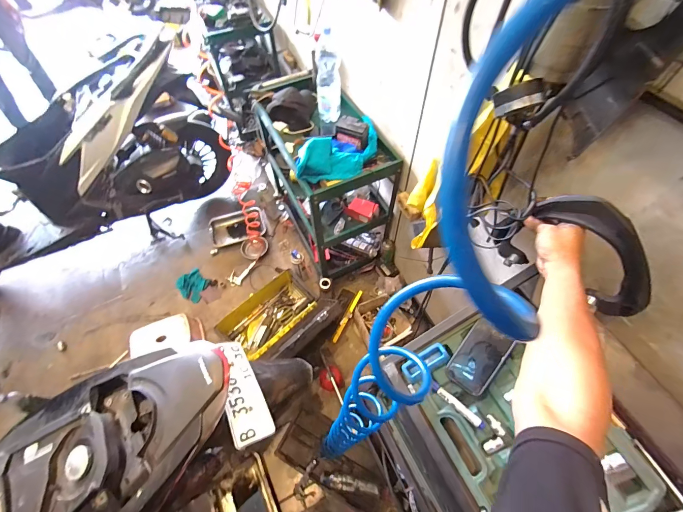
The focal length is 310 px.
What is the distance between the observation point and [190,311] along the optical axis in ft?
5.526

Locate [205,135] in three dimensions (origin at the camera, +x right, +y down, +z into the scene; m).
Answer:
(-0.807, -0.712, 1.816)

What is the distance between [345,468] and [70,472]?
987 millimetres

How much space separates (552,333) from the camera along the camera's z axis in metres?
0.379

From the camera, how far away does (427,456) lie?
0.648 meters

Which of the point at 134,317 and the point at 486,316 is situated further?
the point at 134,317

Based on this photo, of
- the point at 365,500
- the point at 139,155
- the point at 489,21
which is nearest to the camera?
the point at 489,21

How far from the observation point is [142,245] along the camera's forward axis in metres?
1.916

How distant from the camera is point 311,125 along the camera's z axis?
51.52 inches

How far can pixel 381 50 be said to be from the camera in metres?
1.013

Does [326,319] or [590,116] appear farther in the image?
[326,319]

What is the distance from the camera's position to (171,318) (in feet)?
4.909

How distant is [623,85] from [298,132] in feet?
3.527

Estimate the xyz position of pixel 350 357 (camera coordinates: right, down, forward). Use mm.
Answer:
(43, 501, 1512)

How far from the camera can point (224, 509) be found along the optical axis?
4.105ft

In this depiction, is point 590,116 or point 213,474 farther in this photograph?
point 213,474

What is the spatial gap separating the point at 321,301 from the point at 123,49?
4.660 ft

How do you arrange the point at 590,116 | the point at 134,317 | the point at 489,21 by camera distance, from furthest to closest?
the point at 134,317, the point at 489,21, the point at 590,116

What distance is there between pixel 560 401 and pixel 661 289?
0.423 meters

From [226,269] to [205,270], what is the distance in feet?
0.450

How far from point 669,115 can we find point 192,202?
2247mm

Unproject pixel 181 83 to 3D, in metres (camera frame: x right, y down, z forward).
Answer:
(-0.736, -0.793, 1.403)

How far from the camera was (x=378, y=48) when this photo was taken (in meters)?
1.022
